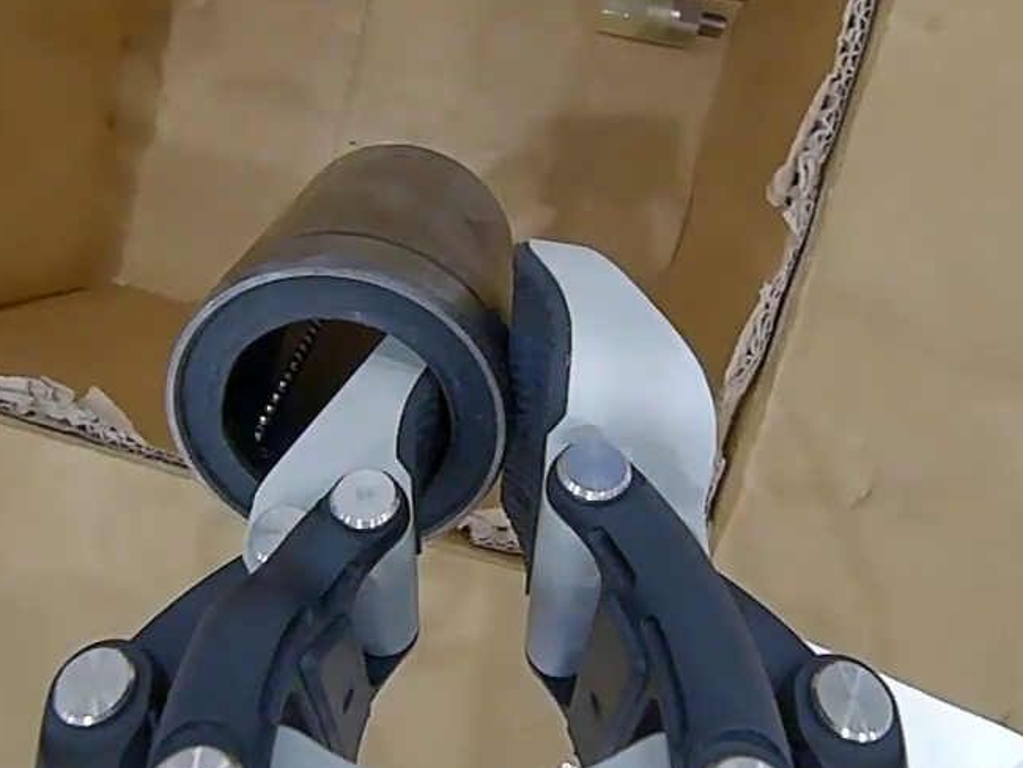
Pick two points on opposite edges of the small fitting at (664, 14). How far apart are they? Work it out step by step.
True size ≈ 6.0 cm
Opposite edges: (601, 1), (726, 27)
Apparent size = √((726 - 601)² + (27 - 1)²) = 128 px
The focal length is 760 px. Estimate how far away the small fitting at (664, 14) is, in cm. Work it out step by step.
Depth = focal length · true size / apparent size = 760 · 6.0 / 128 = 35.6 cm
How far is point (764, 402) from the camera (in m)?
0.226
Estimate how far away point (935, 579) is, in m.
0.208
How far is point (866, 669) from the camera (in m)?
0.072
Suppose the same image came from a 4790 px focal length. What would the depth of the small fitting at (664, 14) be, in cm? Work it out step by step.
Depth = focal length · true size / apparent size = 4790 · 6.0 / 128 = 224.5 cm
